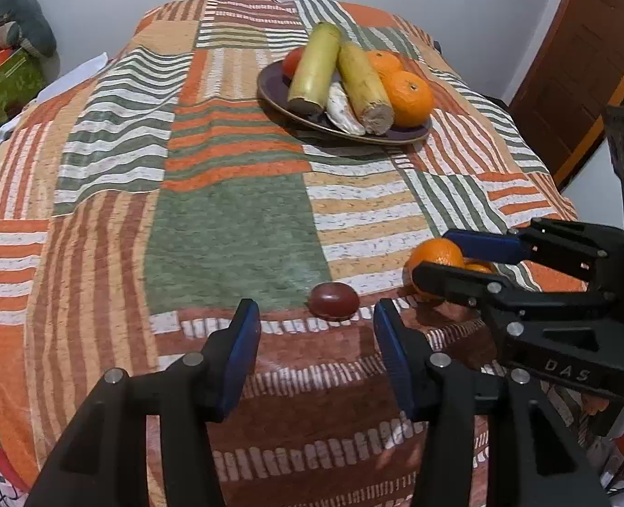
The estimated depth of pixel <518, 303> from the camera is 9.2 centimetres.
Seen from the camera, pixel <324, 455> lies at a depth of 10.7 centimetres.
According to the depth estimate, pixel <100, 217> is 15.2 centimetres from the camera.
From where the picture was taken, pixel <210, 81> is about 26.0 centimetres away.
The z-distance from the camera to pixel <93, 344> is 12.3 centimetres.
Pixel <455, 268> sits 12.7 centimetres from the camera.
